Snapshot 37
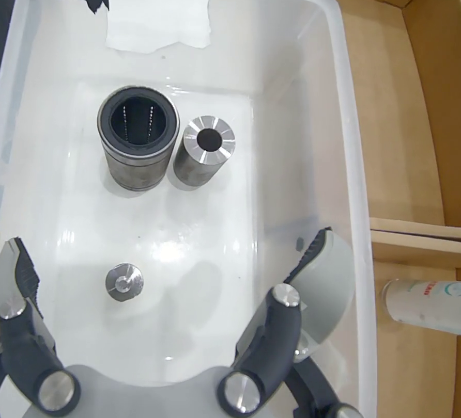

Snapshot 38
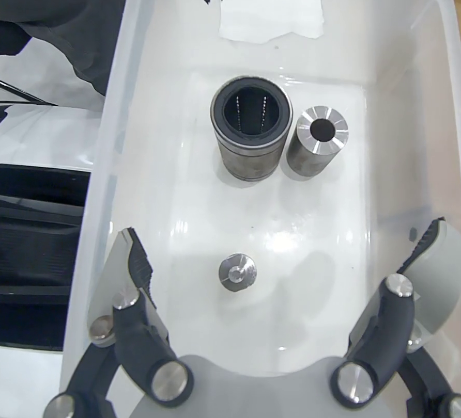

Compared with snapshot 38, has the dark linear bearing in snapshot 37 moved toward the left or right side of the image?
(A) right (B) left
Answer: B
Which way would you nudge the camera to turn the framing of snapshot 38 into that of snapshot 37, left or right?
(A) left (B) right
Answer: B
